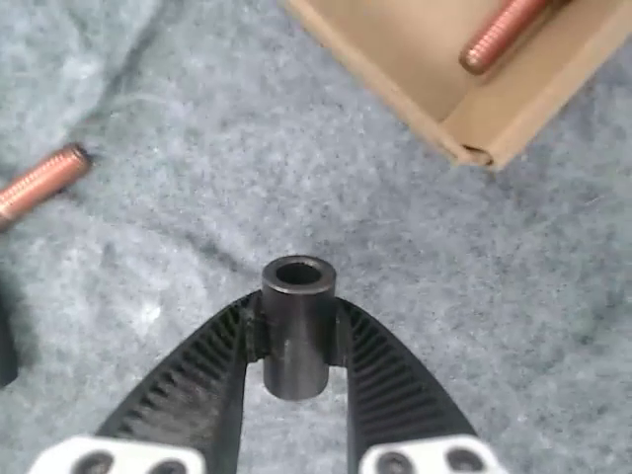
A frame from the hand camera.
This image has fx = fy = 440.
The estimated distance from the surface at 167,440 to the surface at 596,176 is 14.3 cm.
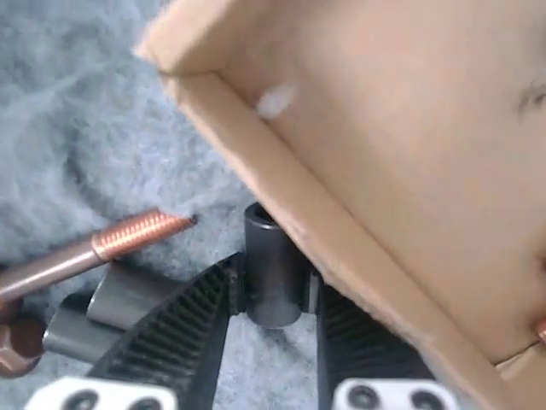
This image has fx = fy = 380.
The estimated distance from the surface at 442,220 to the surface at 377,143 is 3.2 cm.
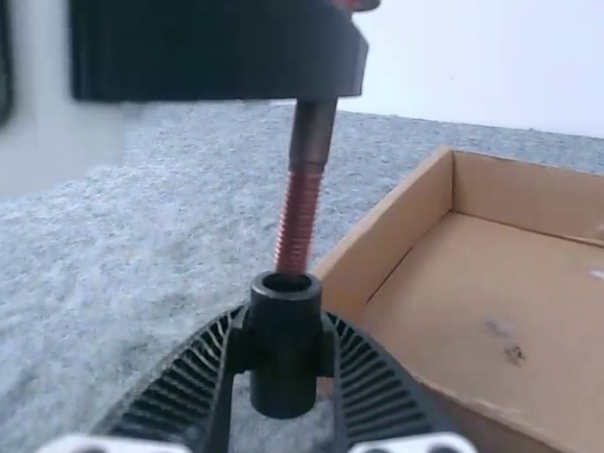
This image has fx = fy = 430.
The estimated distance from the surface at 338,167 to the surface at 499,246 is 14.6 cm.
